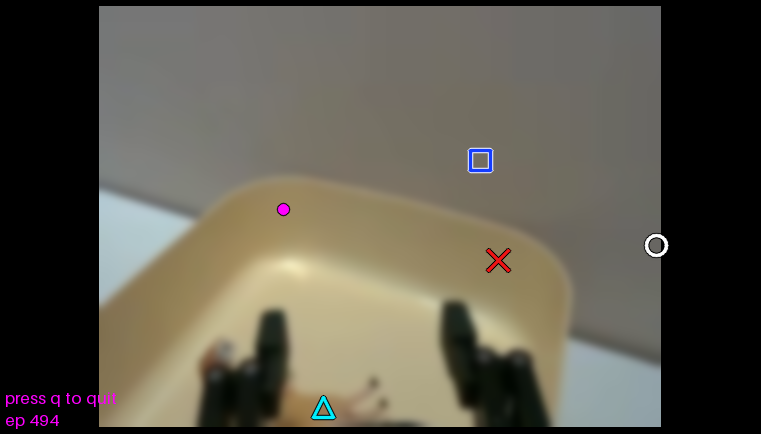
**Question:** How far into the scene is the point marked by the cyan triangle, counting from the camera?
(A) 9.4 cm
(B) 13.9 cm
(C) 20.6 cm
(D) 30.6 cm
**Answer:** D

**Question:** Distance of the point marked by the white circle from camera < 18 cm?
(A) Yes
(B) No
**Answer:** B

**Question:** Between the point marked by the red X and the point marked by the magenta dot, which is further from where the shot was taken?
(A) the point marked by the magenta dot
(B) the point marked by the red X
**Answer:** A

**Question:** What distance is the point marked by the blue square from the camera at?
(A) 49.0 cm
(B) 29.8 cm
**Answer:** B

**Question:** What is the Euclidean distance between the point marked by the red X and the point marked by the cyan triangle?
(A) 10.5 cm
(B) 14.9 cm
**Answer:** B

